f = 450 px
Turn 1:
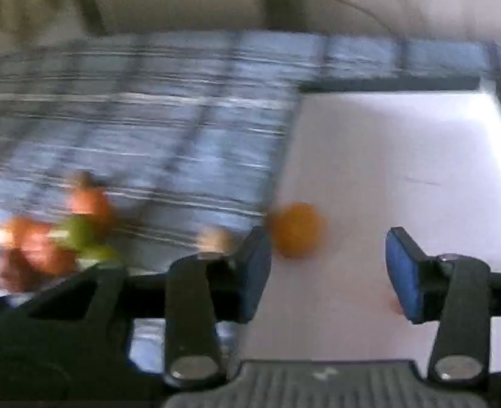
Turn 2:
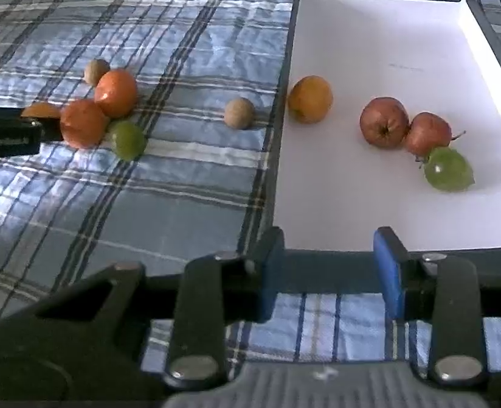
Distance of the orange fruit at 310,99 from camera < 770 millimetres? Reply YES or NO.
YES
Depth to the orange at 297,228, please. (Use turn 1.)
~277 millimetres
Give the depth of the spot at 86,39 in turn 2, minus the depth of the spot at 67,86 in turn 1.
-103 millimetres
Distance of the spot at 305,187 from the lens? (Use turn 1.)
~335 millimetres
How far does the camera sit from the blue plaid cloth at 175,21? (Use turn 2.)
~454 millimetres
